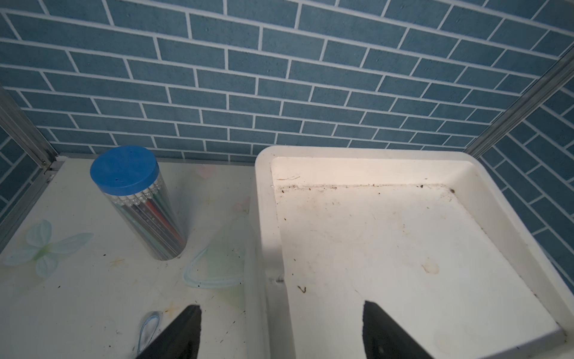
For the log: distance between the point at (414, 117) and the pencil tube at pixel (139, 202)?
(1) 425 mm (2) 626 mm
2
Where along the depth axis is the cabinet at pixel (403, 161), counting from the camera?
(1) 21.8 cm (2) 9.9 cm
1
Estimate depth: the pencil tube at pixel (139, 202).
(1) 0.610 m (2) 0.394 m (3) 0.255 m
3
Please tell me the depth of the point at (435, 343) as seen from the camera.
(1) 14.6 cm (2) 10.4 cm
1
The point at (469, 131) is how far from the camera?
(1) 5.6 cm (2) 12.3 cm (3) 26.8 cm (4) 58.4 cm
4
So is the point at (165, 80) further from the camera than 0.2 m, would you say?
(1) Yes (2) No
1
